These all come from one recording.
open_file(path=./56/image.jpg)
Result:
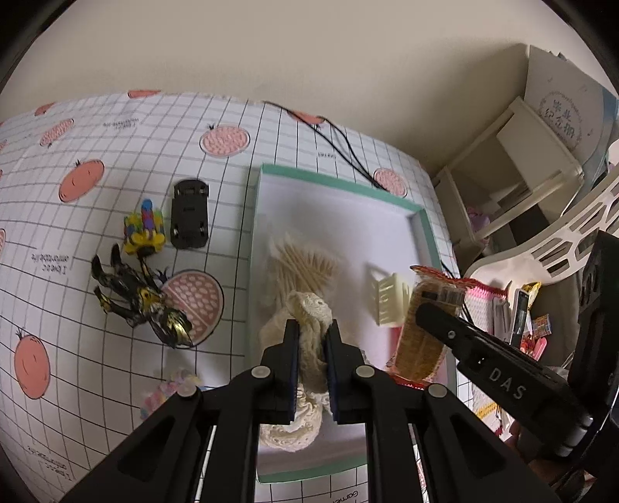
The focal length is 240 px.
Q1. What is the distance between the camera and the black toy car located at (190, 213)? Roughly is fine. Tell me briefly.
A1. That's 18 centimetres.

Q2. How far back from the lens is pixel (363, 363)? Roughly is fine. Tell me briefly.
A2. It's about 9 centimetres away.

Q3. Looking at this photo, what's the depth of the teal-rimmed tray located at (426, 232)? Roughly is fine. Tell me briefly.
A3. Approximately 29 centimetres.

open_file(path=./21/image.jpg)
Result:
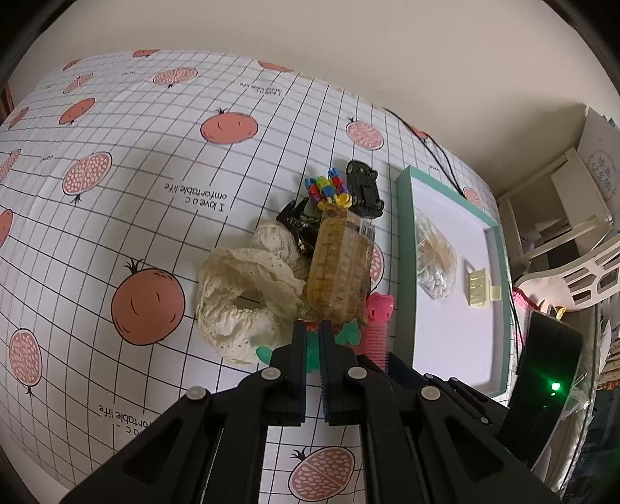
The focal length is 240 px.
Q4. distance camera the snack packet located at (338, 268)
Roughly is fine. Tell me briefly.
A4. About 16 centimetres from the camera.

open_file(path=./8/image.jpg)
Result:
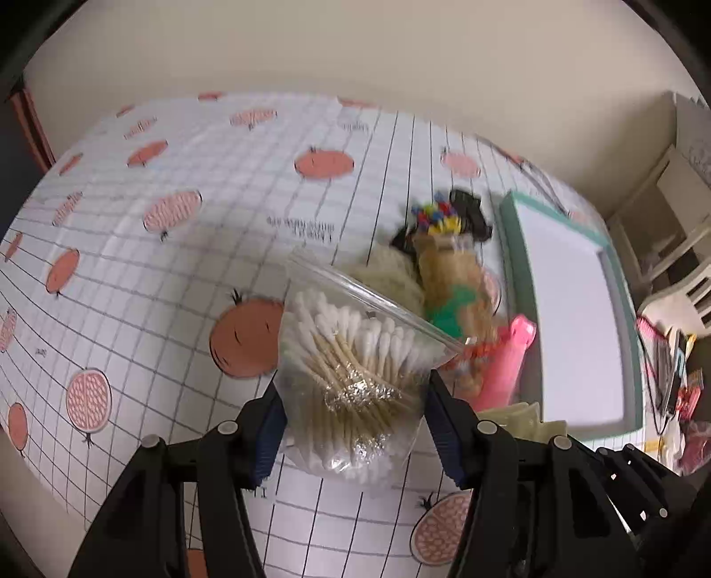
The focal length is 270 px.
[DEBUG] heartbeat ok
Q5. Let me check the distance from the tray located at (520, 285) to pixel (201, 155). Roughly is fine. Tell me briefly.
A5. Looks like 44 centimetres.

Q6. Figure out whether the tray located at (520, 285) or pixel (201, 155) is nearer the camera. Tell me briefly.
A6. The tray located at (520, 285) sits closer.

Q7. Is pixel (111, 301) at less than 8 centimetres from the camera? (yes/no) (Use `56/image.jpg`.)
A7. no

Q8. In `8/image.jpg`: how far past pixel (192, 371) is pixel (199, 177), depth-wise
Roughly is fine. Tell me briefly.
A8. My estimate is 9 centimetres.

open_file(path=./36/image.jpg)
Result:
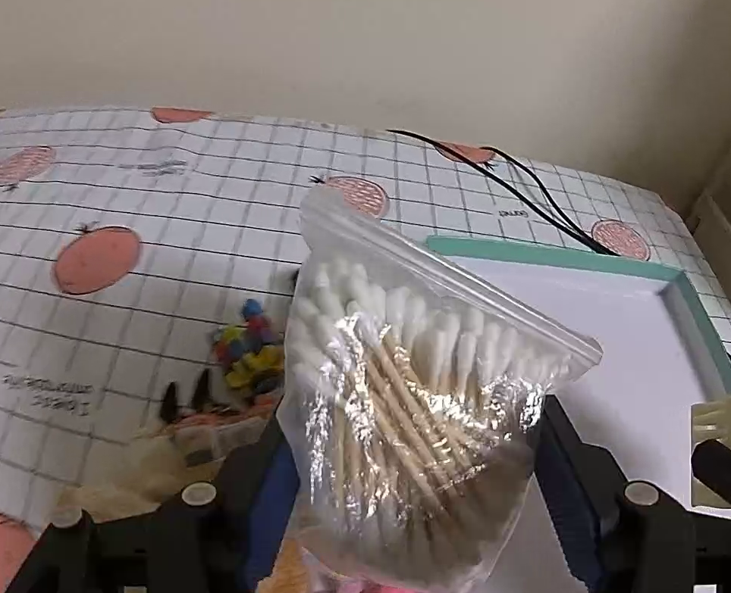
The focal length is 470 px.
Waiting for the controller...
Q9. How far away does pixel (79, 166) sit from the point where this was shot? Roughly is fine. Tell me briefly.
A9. Approximately 35 centimetres.

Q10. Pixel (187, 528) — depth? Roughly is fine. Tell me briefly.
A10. Depth: 7 centimetres.

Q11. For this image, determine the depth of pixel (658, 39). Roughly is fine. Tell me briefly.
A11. Estimated at 37 centimetres.

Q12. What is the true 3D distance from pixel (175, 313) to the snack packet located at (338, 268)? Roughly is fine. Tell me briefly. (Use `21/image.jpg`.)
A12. Best guess: 13 centimetres.

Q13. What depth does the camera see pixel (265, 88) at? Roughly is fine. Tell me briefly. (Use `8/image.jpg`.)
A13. Looks like 40 centimetres.

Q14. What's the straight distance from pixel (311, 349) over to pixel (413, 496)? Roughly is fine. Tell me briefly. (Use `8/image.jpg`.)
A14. About 16 centimetres.

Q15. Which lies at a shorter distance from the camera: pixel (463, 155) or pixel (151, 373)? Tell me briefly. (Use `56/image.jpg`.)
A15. Pixel (151, 373), I think.

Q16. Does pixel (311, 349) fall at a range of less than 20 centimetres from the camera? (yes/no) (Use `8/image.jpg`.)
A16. yes

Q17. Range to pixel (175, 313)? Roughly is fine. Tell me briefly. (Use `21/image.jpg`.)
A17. That's 17 centimetres.

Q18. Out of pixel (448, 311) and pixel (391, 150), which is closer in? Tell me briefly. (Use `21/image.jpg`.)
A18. Looks like pixel (448, 311).

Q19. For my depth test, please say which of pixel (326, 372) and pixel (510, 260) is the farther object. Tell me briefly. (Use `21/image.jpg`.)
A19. That would be pixel (510, 260).

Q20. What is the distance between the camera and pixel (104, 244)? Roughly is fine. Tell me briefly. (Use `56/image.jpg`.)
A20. About 16 centimetres.

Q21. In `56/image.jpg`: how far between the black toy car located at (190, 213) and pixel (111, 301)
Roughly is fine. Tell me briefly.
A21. Somewhere around 10 centimetres.

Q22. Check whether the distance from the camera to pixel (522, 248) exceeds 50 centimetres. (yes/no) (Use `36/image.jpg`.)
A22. no

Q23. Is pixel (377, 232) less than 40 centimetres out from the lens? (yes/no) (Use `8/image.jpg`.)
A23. yes

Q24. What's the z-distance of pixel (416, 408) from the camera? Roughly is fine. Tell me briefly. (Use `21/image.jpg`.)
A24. 6 centimetres, roughly.

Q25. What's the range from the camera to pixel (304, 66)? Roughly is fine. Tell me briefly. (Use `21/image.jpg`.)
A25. Estimated at 32 centimetres.

